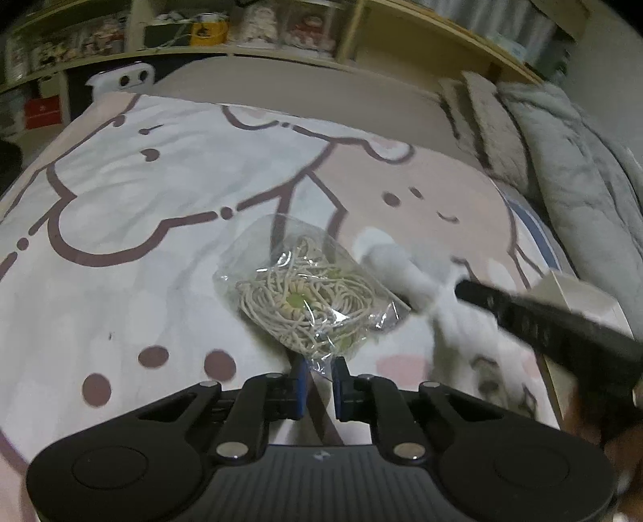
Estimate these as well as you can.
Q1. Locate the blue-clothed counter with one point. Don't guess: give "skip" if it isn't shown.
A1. skip

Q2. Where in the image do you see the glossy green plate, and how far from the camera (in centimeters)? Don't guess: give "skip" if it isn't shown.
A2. skip

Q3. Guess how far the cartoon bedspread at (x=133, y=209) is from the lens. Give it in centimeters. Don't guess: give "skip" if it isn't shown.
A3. 22.2 cm.

